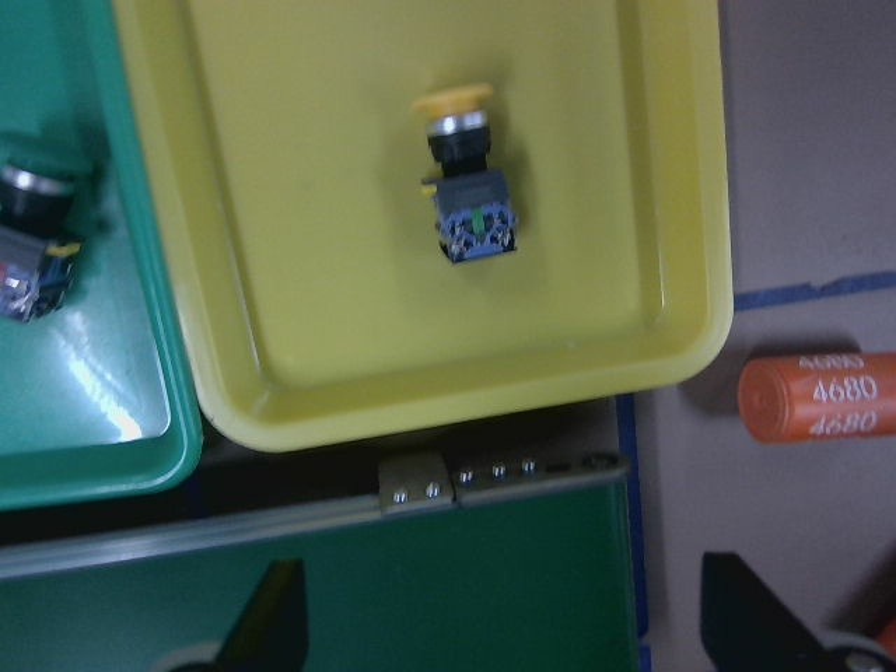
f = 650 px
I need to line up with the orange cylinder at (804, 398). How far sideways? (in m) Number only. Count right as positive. +0.161
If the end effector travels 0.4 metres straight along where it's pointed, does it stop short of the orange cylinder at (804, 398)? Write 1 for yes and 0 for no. 0
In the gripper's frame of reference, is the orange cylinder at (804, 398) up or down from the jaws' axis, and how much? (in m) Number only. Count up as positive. +0.010
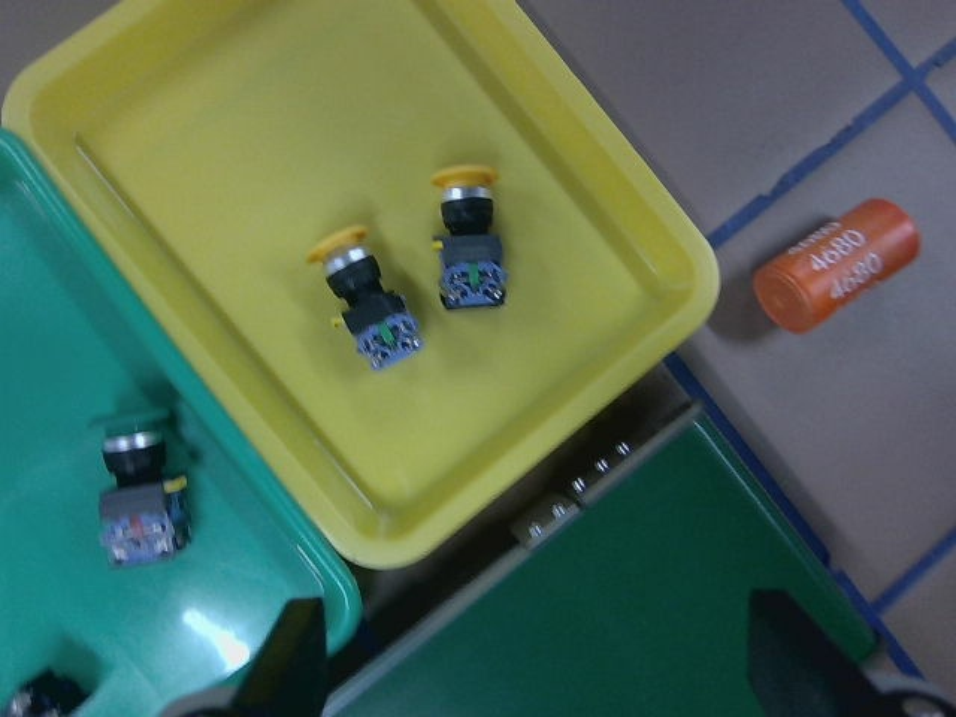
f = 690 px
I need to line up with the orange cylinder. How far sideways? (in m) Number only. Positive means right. +0.192
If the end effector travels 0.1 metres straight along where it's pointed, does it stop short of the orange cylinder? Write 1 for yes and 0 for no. 1
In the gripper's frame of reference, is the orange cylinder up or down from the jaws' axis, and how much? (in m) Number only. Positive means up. +0.092
